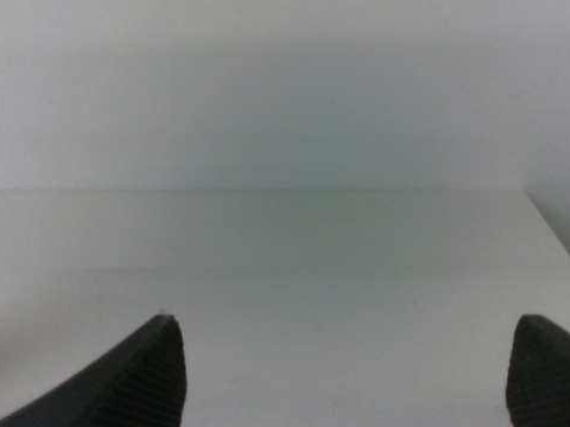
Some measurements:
What's the camera's distance to point (335,121), in cm? Answer in JSON.
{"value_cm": 60.7}
Which of these is closer to the viewer: point (399,377) or point (233,36)? Answer in JSON.
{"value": "point (399,377)"}
What's the camera depth reading for point (169,172), in cm? Answer in JSON.
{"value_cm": 65.2}
Which one's further back, point (33,104) or point (247,325)? Answer in JSON.
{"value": "point (33,104)"}
What's the camera depth reading for point (219,179), in cm? Answer in JSON.
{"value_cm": 64.9}
